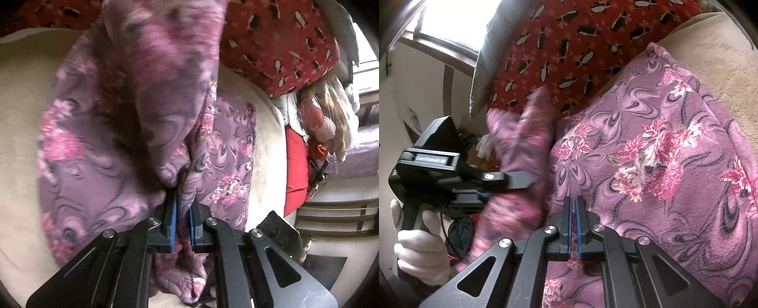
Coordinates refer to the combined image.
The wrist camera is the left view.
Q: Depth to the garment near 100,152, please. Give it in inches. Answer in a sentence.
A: The garment near 100,152 has a depth from the camera of 4.6 inches.
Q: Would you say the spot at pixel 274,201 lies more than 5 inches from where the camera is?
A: Yes.
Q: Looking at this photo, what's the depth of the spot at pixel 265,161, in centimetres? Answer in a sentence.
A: The distance from the camera to the spot at pixel 265,161 is 29.9 centimetres.
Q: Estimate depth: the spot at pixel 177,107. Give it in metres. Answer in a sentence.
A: The range from the camera to the spot at pixel 177,107 is 0.091 metres.
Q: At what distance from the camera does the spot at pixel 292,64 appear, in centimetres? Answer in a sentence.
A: Along the camera's viewing axis, the spot at pixel 292,64 is 23.5 centimetres out.
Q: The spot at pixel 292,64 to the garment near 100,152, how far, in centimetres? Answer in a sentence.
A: The vector from the spot at pixel 292,64 to the garment near 100,152 has a length of 43.2 centimetres.
